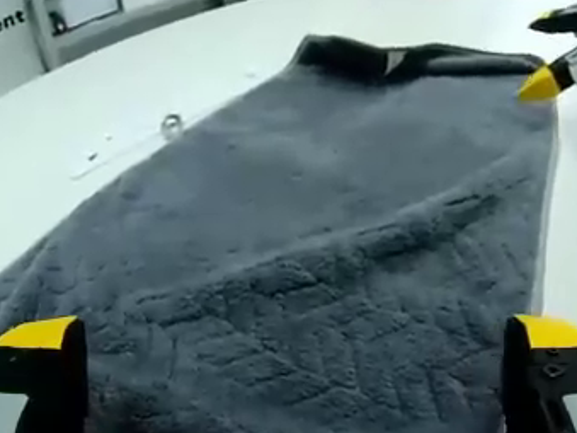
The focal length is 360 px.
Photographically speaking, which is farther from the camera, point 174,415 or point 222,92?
point 222,92

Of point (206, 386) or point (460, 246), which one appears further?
point (460, 246)

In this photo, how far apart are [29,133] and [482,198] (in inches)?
21.75

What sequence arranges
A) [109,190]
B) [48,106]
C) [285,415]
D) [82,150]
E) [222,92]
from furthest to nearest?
[48,106], [222,92], [82,150], [109,190], [285,415]

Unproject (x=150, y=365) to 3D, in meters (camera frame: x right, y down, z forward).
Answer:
(-0.068, 0.077, 0.162)

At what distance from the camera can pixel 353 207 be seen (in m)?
0.235

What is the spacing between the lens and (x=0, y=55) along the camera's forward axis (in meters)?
1.615

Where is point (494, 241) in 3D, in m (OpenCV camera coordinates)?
(0.125, 0.019, 0.196)

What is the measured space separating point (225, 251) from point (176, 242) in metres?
0.036

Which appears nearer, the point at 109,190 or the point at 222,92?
the point at 109,190

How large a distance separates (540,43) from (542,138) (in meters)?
0.399

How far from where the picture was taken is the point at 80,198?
282 mm

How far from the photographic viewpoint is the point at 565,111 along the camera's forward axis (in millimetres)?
301

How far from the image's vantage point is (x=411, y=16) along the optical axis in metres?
0.645

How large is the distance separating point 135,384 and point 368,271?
0.446ft

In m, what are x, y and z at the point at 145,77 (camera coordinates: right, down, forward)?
(-0.227, -0.211, 0.505)

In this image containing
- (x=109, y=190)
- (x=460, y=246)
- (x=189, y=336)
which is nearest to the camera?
(x=189, y=336)

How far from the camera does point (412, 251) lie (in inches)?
7.89

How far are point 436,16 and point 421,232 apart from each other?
26.12 inches

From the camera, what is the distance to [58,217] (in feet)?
0.865

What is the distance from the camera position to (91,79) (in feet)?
1.846

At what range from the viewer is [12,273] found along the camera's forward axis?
0.687 feet

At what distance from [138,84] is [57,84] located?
0.885 feet
